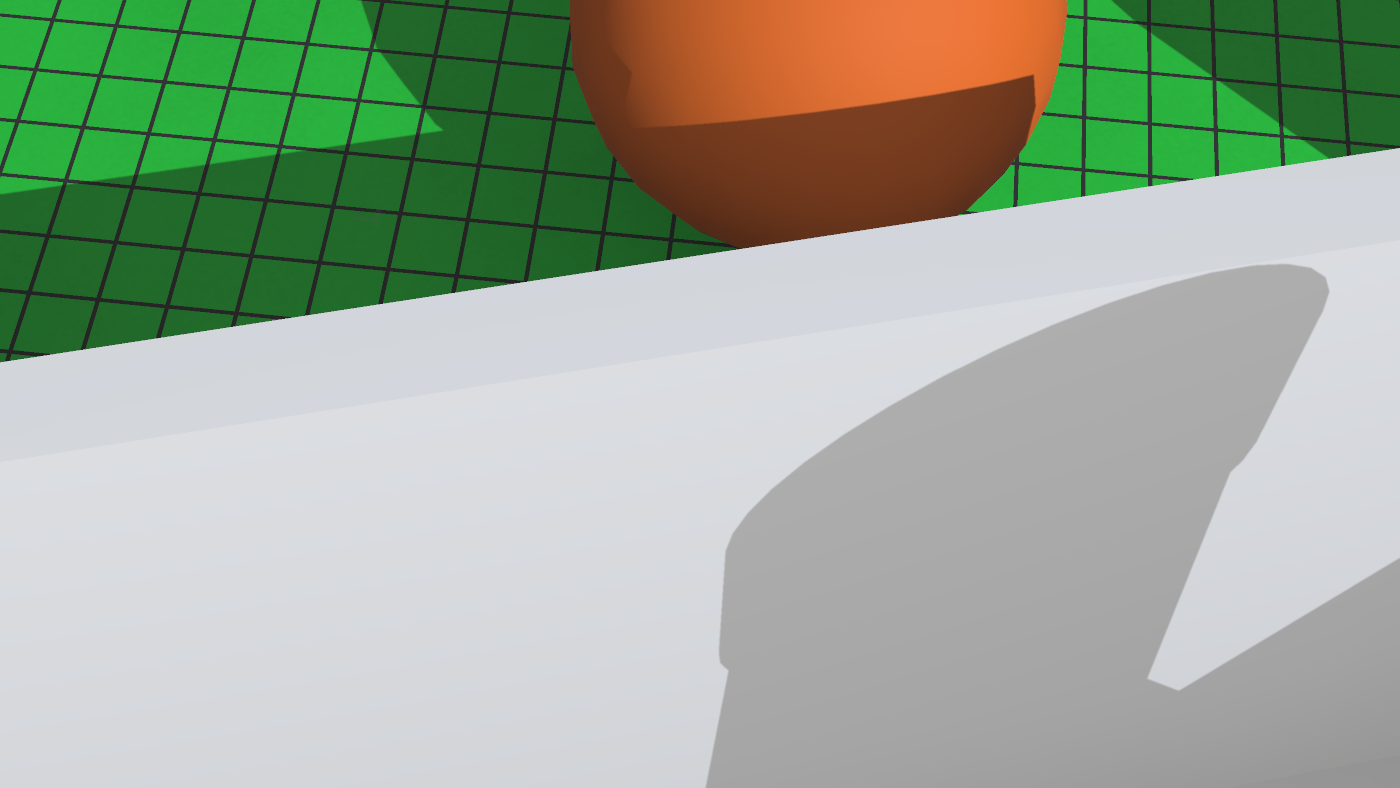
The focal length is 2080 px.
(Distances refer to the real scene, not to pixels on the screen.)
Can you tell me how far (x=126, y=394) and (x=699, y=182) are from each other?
0.423ft

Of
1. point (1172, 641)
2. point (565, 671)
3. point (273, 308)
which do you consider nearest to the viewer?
point (565, 671)

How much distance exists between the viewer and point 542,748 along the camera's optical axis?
0.193 m

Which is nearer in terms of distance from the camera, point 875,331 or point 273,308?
point 875,331

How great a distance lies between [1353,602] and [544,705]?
0.080m

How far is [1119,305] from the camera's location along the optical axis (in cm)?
14.4

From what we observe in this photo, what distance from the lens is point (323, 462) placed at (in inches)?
5.54

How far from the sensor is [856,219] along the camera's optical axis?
0.841 feet

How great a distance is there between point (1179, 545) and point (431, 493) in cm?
7.0

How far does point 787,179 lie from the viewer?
0.821 feet

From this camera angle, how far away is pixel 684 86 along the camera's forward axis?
0.247 metres

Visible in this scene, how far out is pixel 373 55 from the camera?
304mm

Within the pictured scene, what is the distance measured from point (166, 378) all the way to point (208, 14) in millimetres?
184

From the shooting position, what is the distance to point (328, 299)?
0.927 feet

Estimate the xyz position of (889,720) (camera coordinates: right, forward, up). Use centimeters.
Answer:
(1.9, 20.4, -3.2)

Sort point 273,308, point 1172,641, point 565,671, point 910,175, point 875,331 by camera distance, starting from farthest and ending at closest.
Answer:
point 273,308
point 910,175
point 1172,641
point 565,671
point 875,331

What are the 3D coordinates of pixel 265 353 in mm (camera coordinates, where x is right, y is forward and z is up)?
(-29, 137, 3)

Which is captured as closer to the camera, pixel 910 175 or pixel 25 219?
pixel 910 175

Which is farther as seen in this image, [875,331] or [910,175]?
[910,175]

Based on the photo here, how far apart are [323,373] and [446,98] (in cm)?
17.0

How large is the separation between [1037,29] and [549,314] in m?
0.131

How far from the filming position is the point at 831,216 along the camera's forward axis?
0.256m

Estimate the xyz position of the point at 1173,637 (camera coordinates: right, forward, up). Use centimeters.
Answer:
(4.6, 20.0, -2.3)
